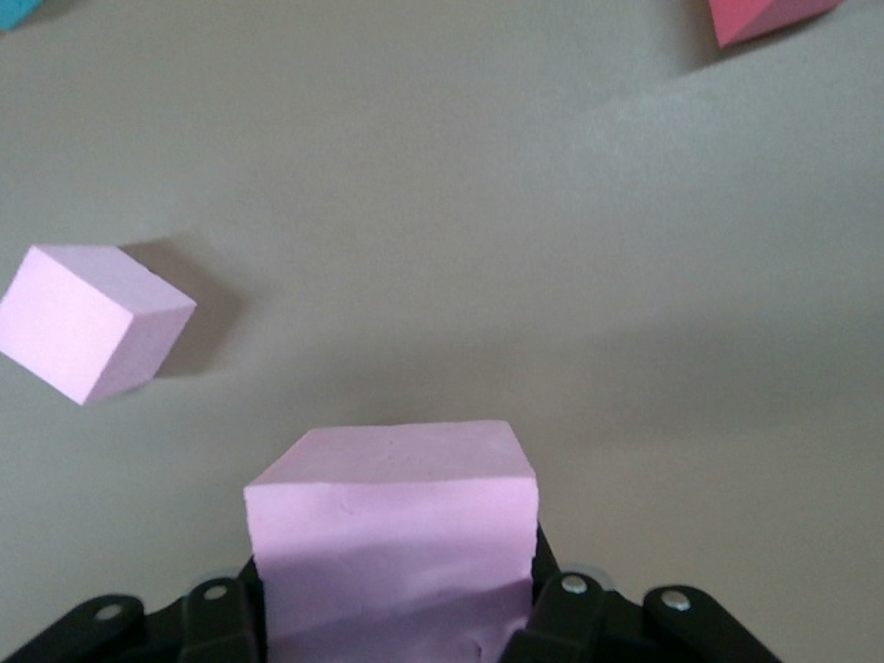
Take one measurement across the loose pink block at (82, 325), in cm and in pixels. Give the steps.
Real size ~ 8.3 cm
Opposite edges: (46, 381), (129, 256)
Apparent size = sqrt((129 - 46)**2 + (381 - 256)**2) = 150 px
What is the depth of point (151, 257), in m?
0.32
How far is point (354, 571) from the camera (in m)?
0.12
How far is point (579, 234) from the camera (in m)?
0.29
